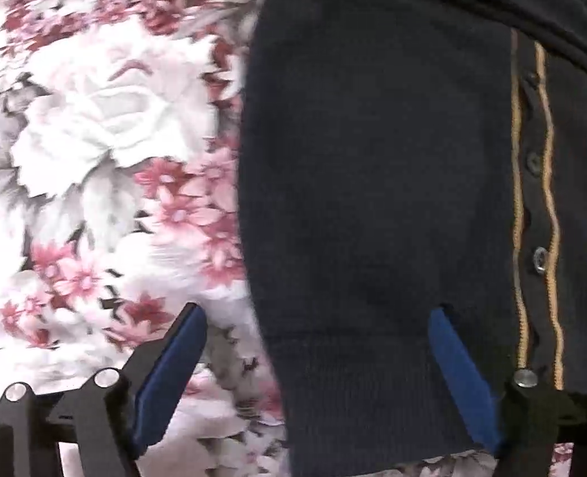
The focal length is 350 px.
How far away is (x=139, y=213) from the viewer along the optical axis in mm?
120

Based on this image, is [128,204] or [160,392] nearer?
[160,392]

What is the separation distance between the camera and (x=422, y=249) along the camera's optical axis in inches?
5.22

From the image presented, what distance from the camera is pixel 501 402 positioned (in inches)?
2.50

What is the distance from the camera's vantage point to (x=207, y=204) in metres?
0.125

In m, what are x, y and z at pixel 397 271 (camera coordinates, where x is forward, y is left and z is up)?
(0.130, -0.040, -0.013)

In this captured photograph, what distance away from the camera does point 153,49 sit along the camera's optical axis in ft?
0.413

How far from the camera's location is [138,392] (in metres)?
0.070

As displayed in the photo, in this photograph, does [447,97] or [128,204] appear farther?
[447,97]

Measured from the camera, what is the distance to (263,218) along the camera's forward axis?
12.5 centimetres

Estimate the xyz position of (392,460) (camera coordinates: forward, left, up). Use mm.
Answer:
(114, -38, -90)

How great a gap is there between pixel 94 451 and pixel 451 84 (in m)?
0.192

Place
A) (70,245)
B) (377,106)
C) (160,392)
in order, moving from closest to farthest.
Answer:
1. (160,392)
2. (70,245)
3. (377,106)

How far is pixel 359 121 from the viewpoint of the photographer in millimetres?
134

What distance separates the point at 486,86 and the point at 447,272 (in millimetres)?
104

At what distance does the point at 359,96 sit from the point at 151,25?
10.1cm

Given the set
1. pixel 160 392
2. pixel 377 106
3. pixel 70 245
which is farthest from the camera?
pixel 377 106

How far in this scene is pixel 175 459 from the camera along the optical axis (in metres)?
0.111

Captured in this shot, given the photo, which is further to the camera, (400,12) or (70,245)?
(400,12)

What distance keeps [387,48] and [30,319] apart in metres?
0.196

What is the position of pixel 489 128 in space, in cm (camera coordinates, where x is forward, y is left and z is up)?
(14.9, -9.9, 5.5)

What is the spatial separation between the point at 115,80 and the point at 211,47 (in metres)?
0.044

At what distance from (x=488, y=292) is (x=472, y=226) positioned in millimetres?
31
